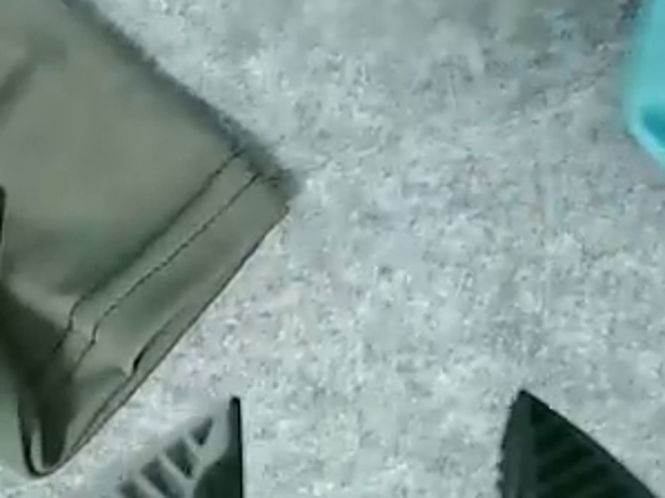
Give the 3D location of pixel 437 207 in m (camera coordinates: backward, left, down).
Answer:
(-0.226, -0.024, -0.009)

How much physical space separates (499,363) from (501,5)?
80mm

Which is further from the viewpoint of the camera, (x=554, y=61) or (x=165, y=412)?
(x=165, y=412)

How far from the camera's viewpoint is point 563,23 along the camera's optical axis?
0.213m

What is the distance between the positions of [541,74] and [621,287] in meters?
0.051

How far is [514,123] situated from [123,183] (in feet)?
0.293

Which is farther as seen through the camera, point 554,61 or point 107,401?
point 107,401

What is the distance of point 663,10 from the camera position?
191 millimetres

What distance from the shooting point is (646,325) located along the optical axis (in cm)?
22.5

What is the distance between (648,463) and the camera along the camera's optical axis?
232mm

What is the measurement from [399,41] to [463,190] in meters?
0.036

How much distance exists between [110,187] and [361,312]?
0.065 metres

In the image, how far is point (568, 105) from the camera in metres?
0.217

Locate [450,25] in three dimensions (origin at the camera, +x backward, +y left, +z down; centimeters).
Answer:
(-21.7, -2.5, -4.8)

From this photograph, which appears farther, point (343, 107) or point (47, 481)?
point (47, 481)

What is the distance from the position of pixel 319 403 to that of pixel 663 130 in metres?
0.101

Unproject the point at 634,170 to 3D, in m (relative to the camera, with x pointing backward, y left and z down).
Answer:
(-0.217, -0.065, -0.017)

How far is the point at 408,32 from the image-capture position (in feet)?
0.717

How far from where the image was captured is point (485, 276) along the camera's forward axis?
228 millimetres

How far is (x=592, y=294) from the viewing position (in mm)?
225

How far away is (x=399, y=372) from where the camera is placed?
23.6 cm
